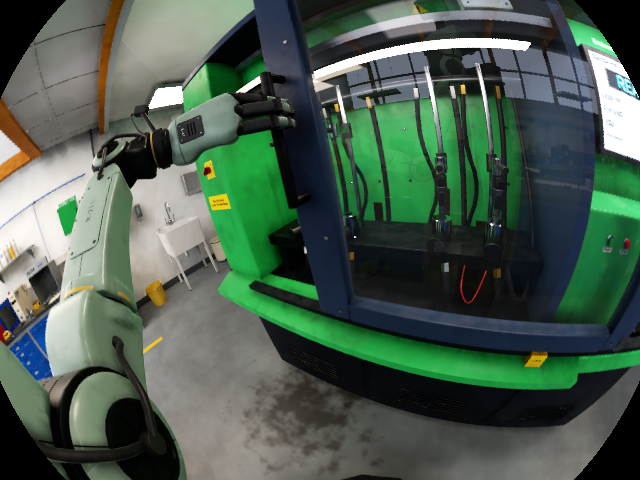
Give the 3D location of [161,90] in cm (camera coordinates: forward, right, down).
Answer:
(151.8, -185.6, -175.1)

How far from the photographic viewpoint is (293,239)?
733 mm

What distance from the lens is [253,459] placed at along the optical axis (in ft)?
2.127

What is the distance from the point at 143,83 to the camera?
1.243 meters

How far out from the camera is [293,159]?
0.400 meters

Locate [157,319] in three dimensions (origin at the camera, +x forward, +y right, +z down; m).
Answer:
(1.918, -1.996, 0.976)

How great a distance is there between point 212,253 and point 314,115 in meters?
3.480

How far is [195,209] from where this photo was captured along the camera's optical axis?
2.941 metres

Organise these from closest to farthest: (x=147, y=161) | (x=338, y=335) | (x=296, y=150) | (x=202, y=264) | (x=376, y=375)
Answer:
(x=147, y=161)
(x=296, y=150)
(x=338, y=335)
(x=376, y=375)
(x=202, y=264)

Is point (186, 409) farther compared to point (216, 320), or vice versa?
point (216, 320)

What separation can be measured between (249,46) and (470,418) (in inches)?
70.32

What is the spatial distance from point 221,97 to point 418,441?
1427 mm

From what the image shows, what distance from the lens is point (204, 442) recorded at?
2.329ft

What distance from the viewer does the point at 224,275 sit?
8.847 ft

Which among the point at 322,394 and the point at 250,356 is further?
the point at 250,356

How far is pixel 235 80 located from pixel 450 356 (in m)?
1.128

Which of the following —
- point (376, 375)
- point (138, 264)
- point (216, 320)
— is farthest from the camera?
point (138, 264)

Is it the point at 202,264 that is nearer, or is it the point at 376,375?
the point at 376,375

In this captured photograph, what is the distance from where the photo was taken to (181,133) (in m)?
0.225

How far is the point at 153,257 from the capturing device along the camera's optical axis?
2.406 metres

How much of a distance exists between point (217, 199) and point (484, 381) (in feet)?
3.450

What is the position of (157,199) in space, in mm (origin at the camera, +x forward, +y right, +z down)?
(2393, -2366, -590)

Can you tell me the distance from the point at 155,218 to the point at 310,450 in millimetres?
3213
